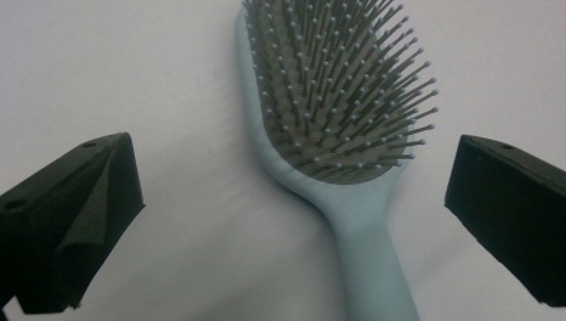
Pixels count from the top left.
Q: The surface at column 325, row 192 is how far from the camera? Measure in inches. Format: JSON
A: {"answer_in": 6.7}
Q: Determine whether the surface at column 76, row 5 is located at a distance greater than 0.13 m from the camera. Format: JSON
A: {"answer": true}
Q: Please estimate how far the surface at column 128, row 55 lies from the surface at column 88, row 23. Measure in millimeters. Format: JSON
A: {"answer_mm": 30}
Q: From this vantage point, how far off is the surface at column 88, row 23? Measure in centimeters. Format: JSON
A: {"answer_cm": 18.2}
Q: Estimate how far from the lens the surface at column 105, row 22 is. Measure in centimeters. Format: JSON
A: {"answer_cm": 18.9}
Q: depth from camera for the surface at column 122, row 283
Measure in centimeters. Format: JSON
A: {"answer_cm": 12.8}
